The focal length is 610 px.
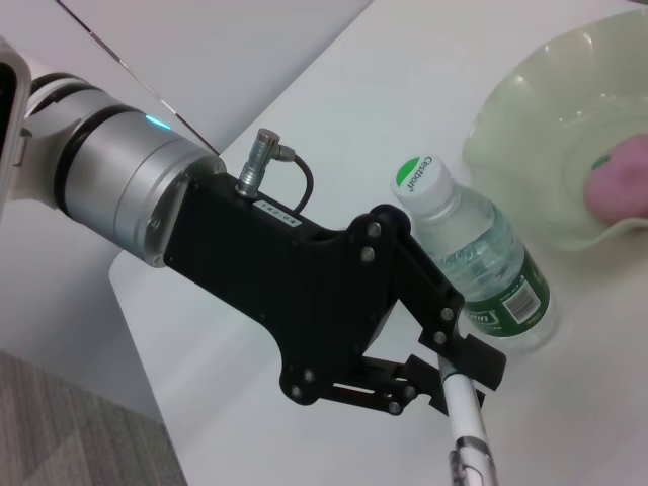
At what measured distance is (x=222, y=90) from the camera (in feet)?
2.673

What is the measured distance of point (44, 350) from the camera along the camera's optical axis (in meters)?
0.881

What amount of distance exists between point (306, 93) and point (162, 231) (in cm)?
56.8

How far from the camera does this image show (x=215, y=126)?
837mm

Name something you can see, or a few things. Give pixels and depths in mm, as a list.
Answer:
- peach (618, 186): 422 mm
- pale green fruit plate (538, 131): 527 mm

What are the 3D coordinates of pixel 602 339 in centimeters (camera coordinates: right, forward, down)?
(18.4, 41.8, 6.4)

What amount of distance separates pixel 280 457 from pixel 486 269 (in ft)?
0.812

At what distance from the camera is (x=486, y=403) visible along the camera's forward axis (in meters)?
0.436

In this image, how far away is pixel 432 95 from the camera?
0.658 meters

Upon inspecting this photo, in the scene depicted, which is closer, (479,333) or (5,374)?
(479,333)

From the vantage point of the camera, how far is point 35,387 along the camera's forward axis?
2189 mm

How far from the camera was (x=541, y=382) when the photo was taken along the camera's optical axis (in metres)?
0.424

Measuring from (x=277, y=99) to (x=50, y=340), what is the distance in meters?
0.468

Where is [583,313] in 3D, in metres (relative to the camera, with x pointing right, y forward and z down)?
(0.178, 0.435, 0.048)

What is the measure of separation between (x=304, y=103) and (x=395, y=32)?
0.142 metres

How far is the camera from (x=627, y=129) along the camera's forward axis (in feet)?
1.628

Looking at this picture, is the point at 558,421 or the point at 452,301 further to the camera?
the point at 558,421

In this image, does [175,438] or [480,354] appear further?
[175,438]
